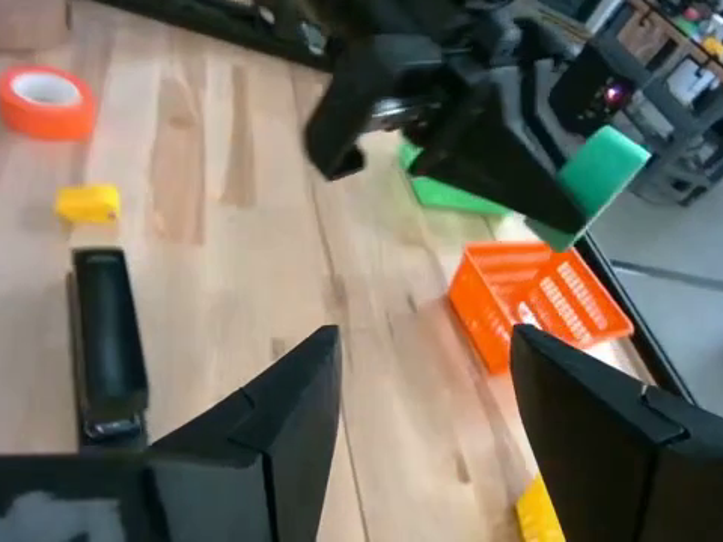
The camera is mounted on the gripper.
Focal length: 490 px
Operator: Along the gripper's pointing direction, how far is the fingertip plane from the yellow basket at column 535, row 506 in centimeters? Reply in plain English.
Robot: In the gripper's forward direction, the gap from the tips to the yellow basket at column 535, row 506 measures 15 cm.
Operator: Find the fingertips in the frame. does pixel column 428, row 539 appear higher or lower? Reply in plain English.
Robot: In the frame, pixel column 428, row 539 appears lower than the fingertips.
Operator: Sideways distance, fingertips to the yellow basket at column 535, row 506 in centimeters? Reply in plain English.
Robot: To be in line with the yellow basket at column 535, row 506, the fingertips should slide 8 cm right.
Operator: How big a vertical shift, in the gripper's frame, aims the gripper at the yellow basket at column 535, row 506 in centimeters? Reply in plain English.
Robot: The TCP, moving up or down in the tool frame to center on the yellow basket at column 535, row 506, needs to go 20 cm down.
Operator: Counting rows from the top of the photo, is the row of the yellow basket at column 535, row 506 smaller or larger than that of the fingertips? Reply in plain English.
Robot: The row number is larger for the yellow basket at column 535, row 506.
